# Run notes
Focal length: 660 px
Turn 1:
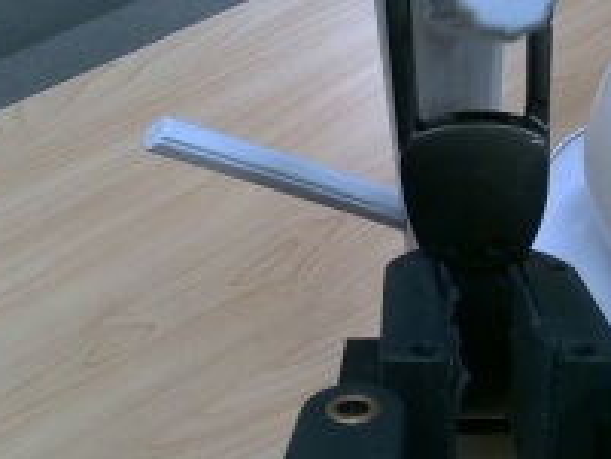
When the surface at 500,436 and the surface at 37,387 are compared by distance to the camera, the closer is the surface at 500,436.
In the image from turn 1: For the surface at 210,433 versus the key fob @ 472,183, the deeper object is the surface at 210,433.
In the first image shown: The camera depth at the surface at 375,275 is 292mm.
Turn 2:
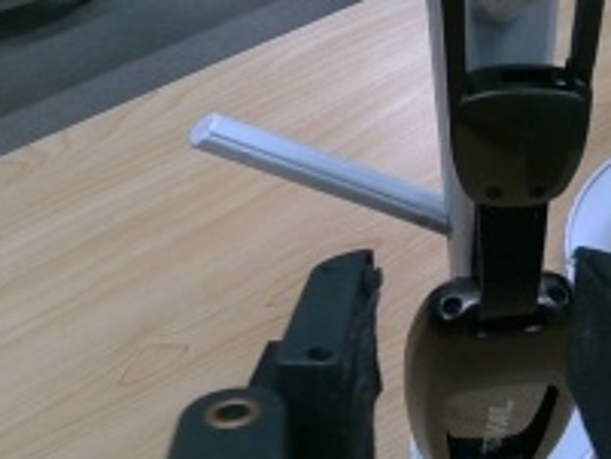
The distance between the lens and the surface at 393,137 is 358mm.
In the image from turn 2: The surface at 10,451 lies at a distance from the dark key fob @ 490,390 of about 216mm.
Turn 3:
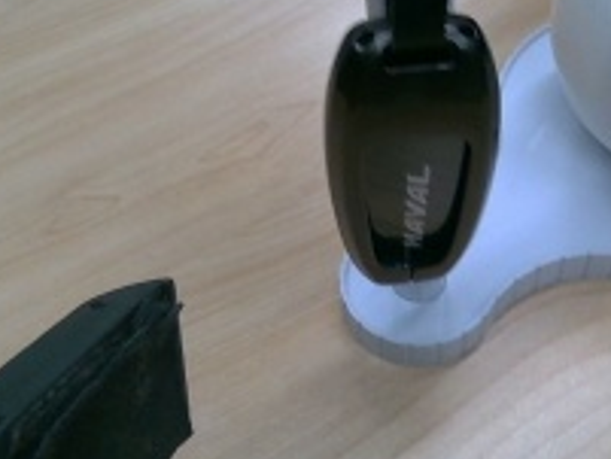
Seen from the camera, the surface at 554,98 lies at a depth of 285mm.
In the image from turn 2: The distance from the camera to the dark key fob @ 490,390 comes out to 135mm.
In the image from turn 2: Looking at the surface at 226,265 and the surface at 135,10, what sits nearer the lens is the surface at 226,265.
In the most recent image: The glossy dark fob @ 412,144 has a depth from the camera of 146mm.
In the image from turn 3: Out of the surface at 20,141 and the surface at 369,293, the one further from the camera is the surface at 20,141.
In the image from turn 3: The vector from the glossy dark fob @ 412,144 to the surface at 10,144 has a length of 238mm.
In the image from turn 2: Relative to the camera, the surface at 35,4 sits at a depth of 1844mm.
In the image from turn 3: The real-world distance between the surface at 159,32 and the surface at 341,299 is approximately 203mm.
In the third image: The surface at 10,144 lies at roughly 325mm from the camera.
